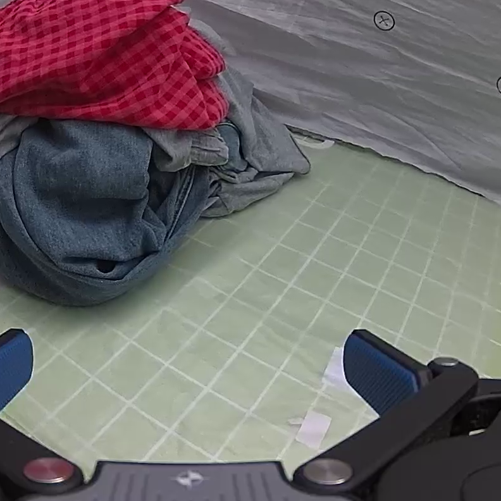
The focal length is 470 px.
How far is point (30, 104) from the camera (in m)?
0.40
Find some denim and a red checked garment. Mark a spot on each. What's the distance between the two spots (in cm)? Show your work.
Denim: pixel (85, 216), depth ≈ 39.8 cm
Red checked garment: pixel (98, 45), depth ≈ 37.1 cm
Gap across the image ≈ 14.4 cm
Depth gap = 39.8 − 37.1 = 2.7 cm
Total distance = √(gap across the image² + depth gap²) = √(14.4² + 2.7²) = 14.7 cm
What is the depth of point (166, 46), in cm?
39.9
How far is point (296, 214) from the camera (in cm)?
52.1
